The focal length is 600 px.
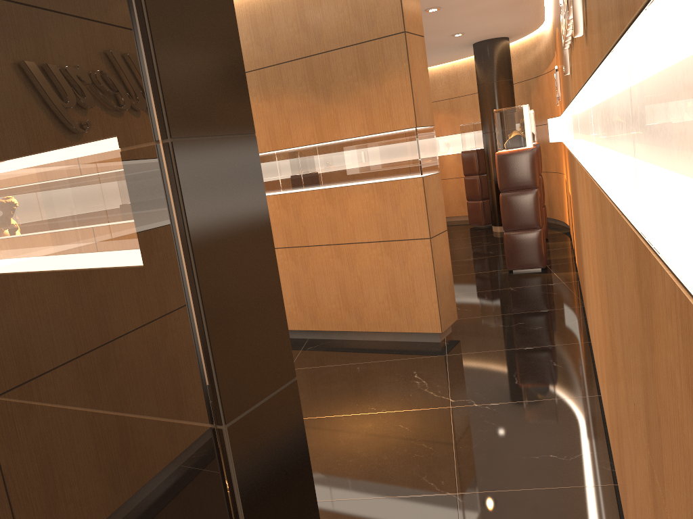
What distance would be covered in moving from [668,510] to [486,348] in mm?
3840

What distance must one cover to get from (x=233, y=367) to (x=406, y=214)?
3.37 metres

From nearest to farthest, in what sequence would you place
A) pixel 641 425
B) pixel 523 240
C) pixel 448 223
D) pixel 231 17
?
pixel 641 425 → pixel 231 17 → pixel 523 240 → pixel 448 223

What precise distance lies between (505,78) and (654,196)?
9.94m

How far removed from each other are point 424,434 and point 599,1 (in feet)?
8.73

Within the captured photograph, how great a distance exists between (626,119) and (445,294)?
13.1ft

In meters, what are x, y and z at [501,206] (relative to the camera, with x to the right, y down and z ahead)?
(1.89, -0.65, 7.33)

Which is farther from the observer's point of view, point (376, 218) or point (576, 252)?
point (576, 252)

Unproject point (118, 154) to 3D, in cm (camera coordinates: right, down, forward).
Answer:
(-58, -27, 153)

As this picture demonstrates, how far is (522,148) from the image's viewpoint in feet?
23.4

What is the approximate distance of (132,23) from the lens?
1.63 meters

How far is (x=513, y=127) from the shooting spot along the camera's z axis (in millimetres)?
7120

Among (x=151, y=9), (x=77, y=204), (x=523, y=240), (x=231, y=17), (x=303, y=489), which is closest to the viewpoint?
(x=77, y=204)

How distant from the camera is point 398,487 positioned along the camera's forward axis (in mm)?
3075

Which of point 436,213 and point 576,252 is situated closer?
point 436,213

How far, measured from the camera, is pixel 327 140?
529 cm

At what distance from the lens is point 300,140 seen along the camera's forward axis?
5.42 metres

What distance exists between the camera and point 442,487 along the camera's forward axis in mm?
3019

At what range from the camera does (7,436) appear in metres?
1.17

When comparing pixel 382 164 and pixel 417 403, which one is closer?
pixel 417 403

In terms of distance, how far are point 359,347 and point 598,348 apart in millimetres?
2447

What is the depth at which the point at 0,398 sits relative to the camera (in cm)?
116

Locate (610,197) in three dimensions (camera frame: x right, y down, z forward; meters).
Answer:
(0.81, -0.19, 1.84)
